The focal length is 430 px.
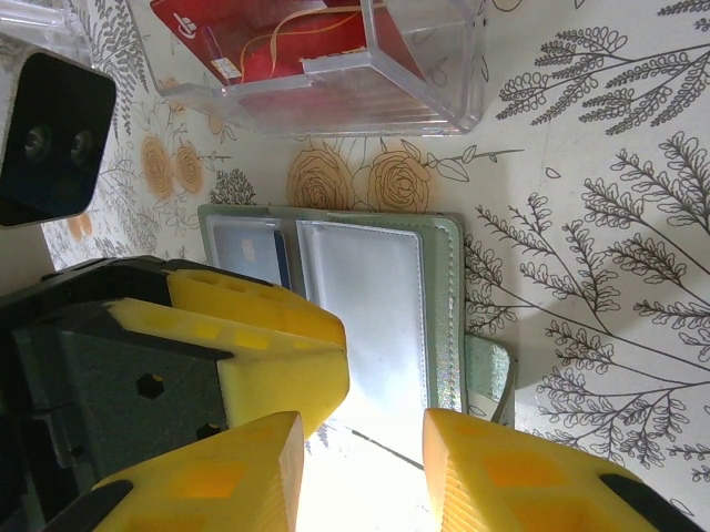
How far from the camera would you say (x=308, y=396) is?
112mm

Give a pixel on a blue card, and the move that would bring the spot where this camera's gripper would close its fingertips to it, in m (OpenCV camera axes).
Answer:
(250, 253), offset (-0.052, -0.041, 0.111)

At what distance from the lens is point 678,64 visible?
9.4 cm

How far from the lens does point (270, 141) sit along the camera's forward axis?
0.631 feet

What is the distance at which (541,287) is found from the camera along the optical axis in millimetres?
128

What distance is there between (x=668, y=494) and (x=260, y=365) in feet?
0.389

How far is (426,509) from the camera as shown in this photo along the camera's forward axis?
0.188 m

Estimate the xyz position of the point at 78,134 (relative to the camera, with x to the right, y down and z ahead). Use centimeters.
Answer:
(-8.0, -3.7, 12.2)

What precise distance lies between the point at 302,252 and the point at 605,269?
0.114 metres

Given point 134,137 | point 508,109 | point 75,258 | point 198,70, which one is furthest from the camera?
point 75,258

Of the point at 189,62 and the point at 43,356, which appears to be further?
the point at 189,62

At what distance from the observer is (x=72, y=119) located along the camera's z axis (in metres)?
0.118

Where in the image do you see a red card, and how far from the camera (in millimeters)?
(277,39), 127 millimeters

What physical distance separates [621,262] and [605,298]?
0.011 metres

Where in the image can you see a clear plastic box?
(433, 67)

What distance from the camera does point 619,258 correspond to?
11.2 centimetres

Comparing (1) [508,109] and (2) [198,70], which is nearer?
(1) [508,109]

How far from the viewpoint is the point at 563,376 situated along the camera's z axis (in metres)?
0.131

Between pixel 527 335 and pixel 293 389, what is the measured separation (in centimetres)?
7.5

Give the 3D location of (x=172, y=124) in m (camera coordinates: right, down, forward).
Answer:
(-0.106, -0.080, 0.245)
